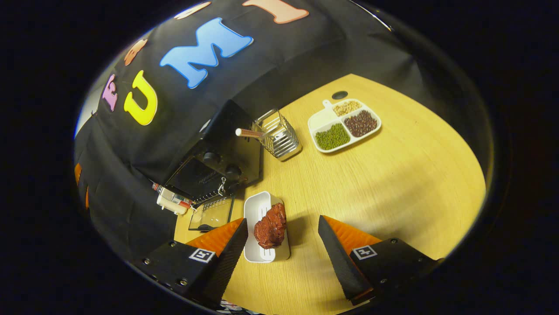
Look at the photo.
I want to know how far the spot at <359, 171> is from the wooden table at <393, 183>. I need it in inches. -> 2.7 inches
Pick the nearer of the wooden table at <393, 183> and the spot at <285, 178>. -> the wooden table at <393, 183>
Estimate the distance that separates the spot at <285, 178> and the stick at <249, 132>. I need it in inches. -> 5.4 inches
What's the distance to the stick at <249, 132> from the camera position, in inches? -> 9.9 inches
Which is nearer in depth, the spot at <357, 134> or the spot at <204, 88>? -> the spot at <357, 134>
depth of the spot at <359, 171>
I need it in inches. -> 8.3 inches
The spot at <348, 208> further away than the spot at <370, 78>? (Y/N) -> N
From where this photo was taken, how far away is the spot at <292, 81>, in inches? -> 17.9 inches
